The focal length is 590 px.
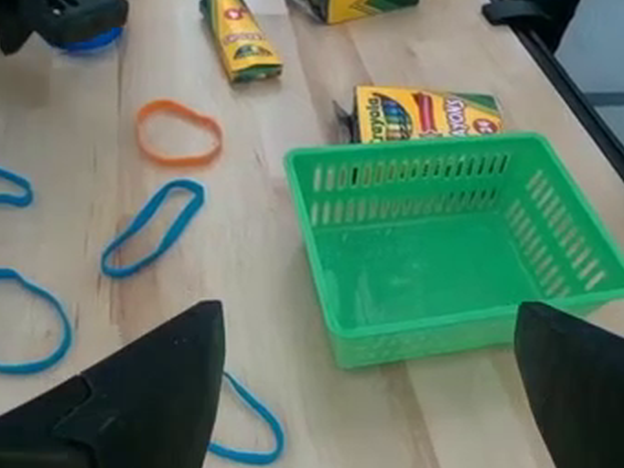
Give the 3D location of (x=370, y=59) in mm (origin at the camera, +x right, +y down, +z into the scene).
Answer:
(47, -139, 470)

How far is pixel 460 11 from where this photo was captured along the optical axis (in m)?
0.529

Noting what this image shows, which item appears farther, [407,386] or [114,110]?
[114,110]

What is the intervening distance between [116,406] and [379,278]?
27.1cm

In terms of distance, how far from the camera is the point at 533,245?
1.112ft

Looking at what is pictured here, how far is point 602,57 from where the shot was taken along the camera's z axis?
80.56 inches

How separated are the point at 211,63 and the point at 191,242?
0.562ft

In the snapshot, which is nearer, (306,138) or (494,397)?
(494,397)

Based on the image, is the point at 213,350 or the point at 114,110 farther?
the point at 114,110

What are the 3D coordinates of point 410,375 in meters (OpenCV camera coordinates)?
(0.049, 0.071, 0.296)

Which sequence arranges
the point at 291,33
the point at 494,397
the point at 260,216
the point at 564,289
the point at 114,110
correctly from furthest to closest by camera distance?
the point at 291,33
the point at 114,110
the point at 260,216
the point at 564,289
the point at 494,397

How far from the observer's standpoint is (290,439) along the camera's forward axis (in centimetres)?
27.1

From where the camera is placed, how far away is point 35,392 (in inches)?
10.79

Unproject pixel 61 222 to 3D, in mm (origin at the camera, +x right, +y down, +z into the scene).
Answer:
(-142, -7, 337)

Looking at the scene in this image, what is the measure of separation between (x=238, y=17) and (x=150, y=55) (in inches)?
2.90

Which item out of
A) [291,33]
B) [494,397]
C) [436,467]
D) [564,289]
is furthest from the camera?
[291,33]

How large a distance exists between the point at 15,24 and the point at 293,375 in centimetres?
25.1

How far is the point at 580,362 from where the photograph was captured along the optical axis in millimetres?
84

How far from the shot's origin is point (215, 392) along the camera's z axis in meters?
0.099

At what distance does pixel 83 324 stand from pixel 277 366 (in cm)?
10.0

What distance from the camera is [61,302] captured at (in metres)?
0.304

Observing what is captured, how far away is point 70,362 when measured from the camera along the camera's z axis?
0.285 m

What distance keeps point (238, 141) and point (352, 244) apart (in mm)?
110
